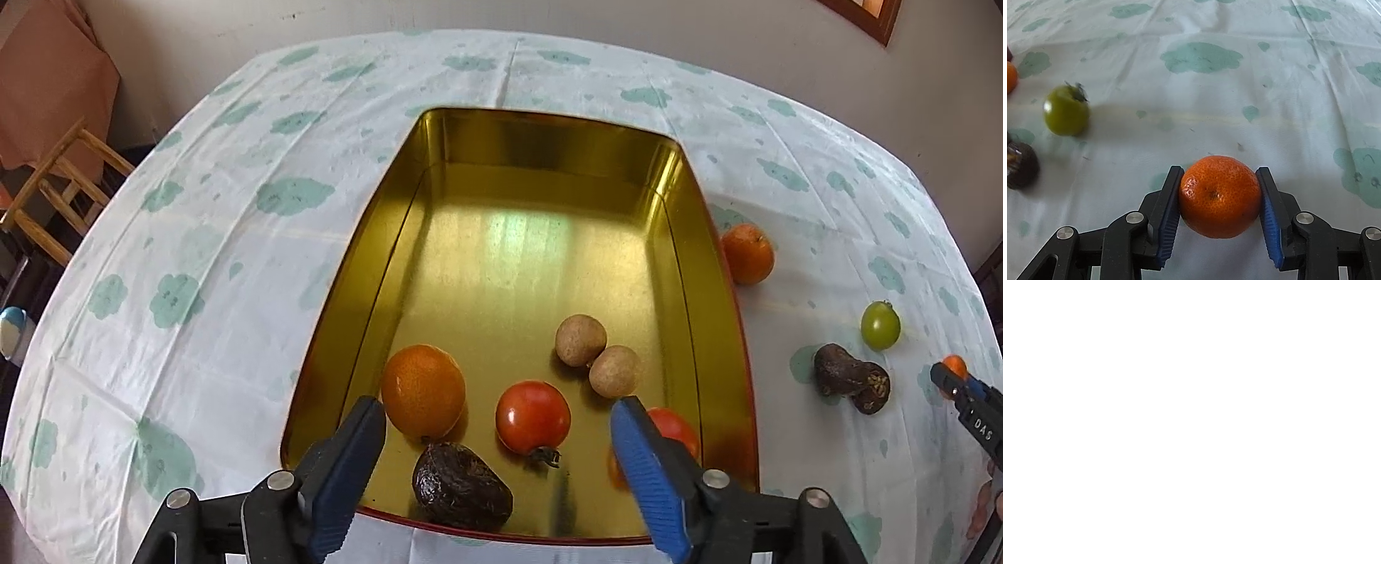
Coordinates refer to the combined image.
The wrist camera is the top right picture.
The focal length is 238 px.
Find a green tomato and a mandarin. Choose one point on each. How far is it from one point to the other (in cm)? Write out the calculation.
Green tomato: at (1066, 111), depth ≈ 13.6 cm
Mandarin: at (1219, 197), depth ≈ 9.2 cm
Difference in the image plane ≈ 10.8 cm
Depth difference = 13.6 − 9.2 = 4.4 cm
Straight-line distance = √(difference in the image plane² + depth difference²) = √(10.8² + 4.4²) = 11.7 cm
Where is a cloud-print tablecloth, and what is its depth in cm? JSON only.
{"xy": [1256, 66], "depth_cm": 19.8}
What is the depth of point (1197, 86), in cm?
18.4
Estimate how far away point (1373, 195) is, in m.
0.121
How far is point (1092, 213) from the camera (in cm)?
11.8
